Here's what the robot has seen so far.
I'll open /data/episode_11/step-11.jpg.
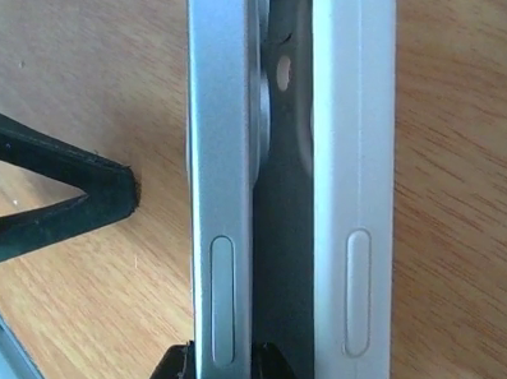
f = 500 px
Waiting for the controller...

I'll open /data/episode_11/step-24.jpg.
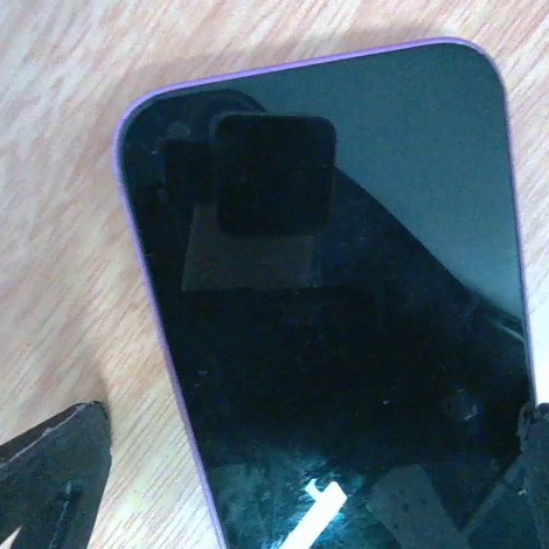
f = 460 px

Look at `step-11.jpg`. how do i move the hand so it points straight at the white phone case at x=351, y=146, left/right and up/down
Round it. 2cm right and 5cm up should do it.
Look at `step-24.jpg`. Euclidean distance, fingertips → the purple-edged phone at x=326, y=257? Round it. I estimate 4cm.
